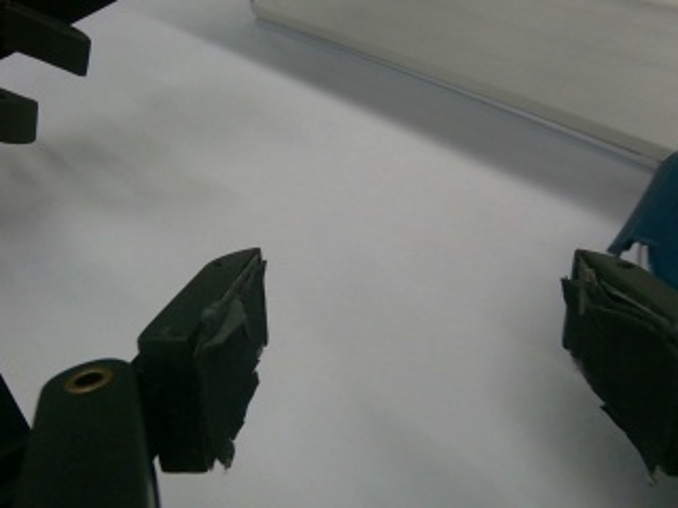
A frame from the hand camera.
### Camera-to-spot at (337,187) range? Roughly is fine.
276 mm.

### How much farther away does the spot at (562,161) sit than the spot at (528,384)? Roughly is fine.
63 mm.

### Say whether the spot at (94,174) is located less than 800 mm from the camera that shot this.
Yes.

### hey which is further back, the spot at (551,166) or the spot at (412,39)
The spot at (412,39).

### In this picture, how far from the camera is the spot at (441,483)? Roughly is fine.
174 mm.

